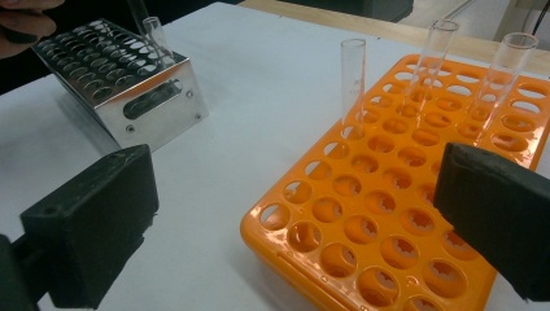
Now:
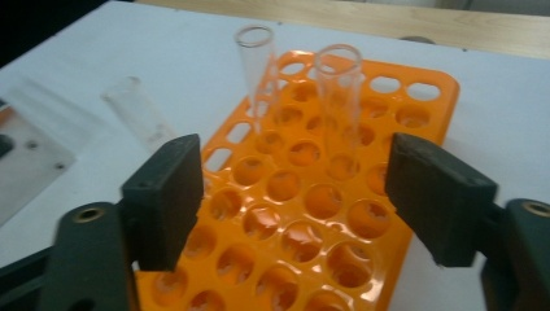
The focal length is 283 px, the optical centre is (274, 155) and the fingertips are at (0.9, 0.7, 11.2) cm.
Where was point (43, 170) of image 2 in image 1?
[189, 116]
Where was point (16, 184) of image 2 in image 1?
[171, 122]
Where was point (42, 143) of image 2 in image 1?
[195, 94]
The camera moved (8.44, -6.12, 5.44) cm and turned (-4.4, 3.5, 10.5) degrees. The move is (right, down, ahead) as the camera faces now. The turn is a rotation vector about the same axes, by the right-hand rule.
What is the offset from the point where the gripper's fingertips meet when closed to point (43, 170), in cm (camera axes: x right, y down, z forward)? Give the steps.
In image 1: (189, 116)
Lens distortion: small
Without the rotation = (189, 116) rotated by (4.4, -3.5, -10.5) degrees = (161, 111)
Parallax in x = 161 - 43 = 118 px
Pixels from centre = 161 - 274 = -113 px
Depth = (focal length * move right - pixels from centre * move ahead) / parallax = (283 * 8.44 - (-113) * 5.44) / 118 = (2388.52 - (-614.72)) / 118 = 3003.24 / 118 = 25.5 cm
Right of the camera ≈ -21.1 cm
Down from the camera ≈ 1.4 cm
Offset = (right, down, depth) - fingertips = (-21.1, 1.4, 25.5) - (0.9, 0.7, 11.2) = (-22.0, 0.7, 14.3) cm
Would closing now pinch that exact spot? no
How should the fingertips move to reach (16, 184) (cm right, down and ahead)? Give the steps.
In image 1: (171, 122)
Lens distortion: small
Without the rotation = (171, 122) rotated by (4.4, -3.5, -10.5) degrees = (143, 120)
Parallax in x = 143 - 16 = 127 px
Pixels from centre = 143 - 274 = -131 px
Depth = (focal length * move right - pixels from centre * move ahead) / parallax = (283 * 8.44 - (-131) * 5.44) / 127 = (2388.52 - (-712.64)) / 127 = 3101.16 / 127 = 24.4 cm
Right of the camera ≈ -22.5 cm
Down from the camera ≈ 2.6 cm
Offset = (right, down, depth) - fingertips = (-22.5, 2.6, 24.4) - (0.9, 0.7, 11.2) = (-23.4, 1.9, 13.2) cm
Would closing now pinch that exact spot? no
